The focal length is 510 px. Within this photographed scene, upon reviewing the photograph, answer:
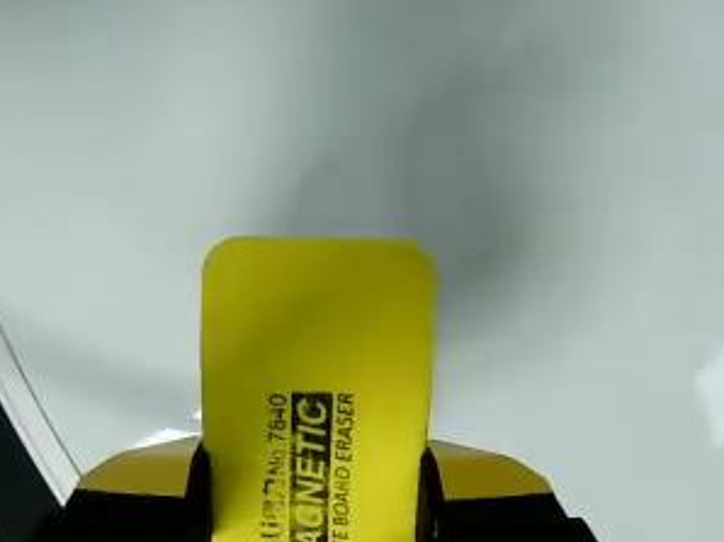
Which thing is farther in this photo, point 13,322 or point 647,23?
point 647,23

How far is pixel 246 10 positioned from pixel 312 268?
5.05 inches

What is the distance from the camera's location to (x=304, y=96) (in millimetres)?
178

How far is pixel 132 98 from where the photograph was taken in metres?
0.171

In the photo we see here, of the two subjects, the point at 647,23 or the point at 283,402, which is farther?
the point at 647,23

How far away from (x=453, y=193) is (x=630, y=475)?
0.494 feet

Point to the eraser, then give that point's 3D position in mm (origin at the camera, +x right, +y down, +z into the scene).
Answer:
(314,448), at (-9, 35, 97)

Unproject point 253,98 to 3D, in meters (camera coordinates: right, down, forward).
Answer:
(-0.039, -0.063, 0.176)

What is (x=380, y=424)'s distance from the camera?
0.103 m

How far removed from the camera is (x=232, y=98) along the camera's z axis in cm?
17.5

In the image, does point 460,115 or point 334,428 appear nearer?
point 334,428

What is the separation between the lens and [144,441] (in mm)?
174

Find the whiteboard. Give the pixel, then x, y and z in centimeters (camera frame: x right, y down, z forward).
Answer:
[496, 120], at (5.3, -5.7, 18.6)

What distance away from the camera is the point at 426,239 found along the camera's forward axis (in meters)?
0.184

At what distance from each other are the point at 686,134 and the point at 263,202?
0.624 ft

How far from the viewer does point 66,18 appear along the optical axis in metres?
0.167

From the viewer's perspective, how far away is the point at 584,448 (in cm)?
19.2

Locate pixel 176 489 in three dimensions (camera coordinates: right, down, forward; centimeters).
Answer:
(-3.1, 3.9, 7.9)

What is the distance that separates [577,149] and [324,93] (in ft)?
0.337
